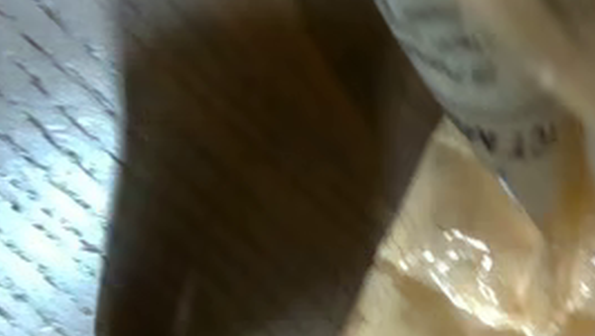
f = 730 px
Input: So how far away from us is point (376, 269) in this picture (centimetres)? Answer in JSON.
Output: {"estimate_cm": 8.5}
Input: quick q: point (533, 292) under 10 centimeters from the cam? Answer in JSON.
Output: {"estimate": true}
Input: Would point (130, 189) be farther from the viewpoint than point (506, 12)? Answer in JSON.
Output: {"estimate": true}
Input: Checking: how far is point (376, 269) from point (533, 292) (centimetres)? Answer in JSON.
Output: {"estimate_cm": 1.8}
